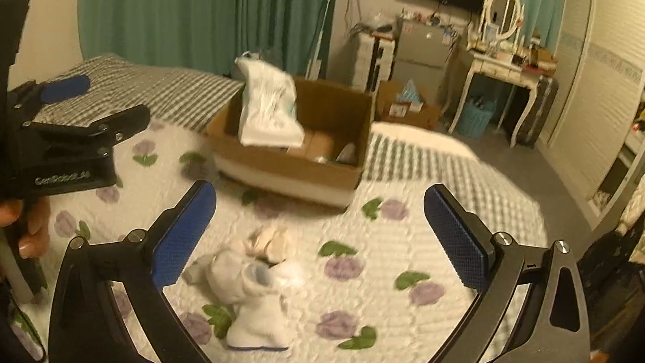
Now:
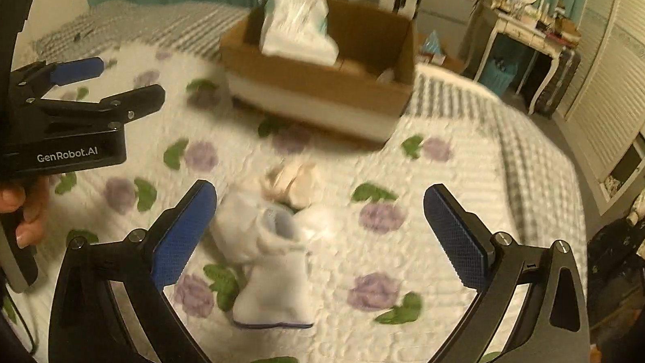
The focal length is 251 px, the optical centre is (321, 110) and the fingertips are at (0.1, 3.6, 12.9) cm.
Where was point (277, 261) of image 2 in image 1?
[258, 301]
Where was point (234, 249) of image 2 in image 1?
[226, 293]
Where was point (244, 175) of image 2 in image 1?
[231, 237]
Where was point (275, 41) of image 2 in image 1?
[250, 134]
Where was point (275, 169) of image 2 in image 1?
[256, 232]
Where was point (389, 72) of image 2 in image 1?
[350, 146]
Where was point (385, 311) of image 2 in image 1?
[345, 340]
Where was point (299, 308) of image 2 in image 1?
[276, 335]
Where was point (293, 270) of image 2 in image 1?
[271, 308]
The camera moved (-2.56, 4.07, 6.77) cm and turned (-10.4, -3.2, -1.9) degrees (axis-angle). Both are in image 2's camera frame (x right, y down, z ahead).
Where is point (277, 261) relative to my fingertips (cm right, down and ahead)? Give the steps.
In image 1: (258, 301)
Lens distortion: too large to triangulate
Estimated depth ≈ 15.9 cm
Right of the camera ≈ -3.3 cm
Down from the camera ≈ 11.2 cm
Offset = (right, down, depth) − fingertips = (-3.3, 11.2, 15.9) − (0.1, 3.6, 12.9) = (-3.4, 7.6, 3.0) cm
Between the fingers? no
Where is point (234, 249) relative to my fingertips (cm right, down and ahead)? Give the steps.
In image 1: (226, 293)
Lens distortion: too large to triangulate
Estimated depth ≈ 16.2 cm
Right of the camera ≈ -6.7 cm
Down from the camera ≈ 10.7 cm
Offset = (right, down, depth) − fingertips = (-6.7, 10.7, 16.2) − (0.1, 3.6, 12.9) = (-6.8, 7.1, 3.3) cm
Between the fingers? no
